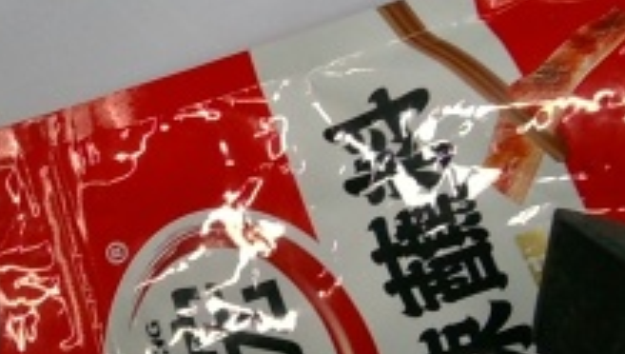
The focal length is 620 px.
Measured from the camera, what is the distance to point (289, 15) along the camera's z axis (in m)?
0.177

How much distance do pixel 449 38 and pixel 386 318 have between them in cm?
7.1

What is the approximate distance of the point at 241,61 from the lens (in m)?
0.162

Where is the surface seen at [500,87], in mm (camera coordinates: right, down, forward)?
(43, -21, 157)

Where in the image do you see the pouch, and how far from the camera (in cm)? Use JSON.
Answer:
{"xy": [278, 332], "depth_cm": 14.5}

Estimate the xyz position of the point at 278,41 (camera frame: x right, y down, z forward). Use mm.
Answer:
(-10, -35, 164)

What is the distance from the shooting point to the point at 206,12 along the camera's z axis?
175mm

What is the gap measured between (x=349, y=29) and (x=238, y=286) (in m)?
0.072

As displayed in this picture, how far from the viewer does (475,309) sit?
0.151 metres

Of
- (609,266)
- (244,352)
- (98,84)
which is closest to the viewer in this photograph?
(609,266)

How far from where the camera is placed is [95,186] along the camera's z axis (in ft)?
0.490

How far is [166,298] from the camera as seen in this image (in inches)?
5.72

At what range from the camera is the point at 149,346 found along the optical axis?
142 mm

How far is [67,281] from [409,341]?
0.270 feet

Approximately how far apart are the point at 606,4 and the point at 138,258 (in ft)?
0.416

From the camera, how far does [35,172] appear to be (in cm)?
14.7

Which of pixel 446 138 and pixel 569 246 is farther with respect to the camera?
pixel 446 138

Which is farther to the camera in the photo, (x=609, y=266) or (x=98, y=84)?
(x=98, y=84)
